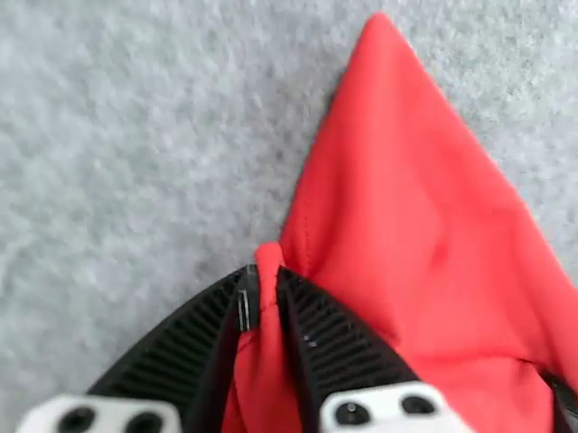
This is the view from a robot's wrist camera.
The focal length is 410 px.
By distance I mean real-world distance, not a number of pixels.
[INFO] distance between the spot at pixel <139, 363> and the spot at pixel <323, 236>: 0.082 m
[INFO] distance between the spot at pixel <313, 212> and the spot at pixel <504, 87>: 0.124 m
[INFO] distance between the spot at pixel <312, 140> and the spot at pixel <231, 312>: 0.079 m
[INFO] distance from camera to the spot at pixel <231, 312>: 0.110 m
[INFO] the spot at pixel <504, 87> vs the spot at pixel <323, 236> farther: the spot at pixel <504, 87>
[INFO] the spot at pixel <139, 363> range from camera: 0.087 m
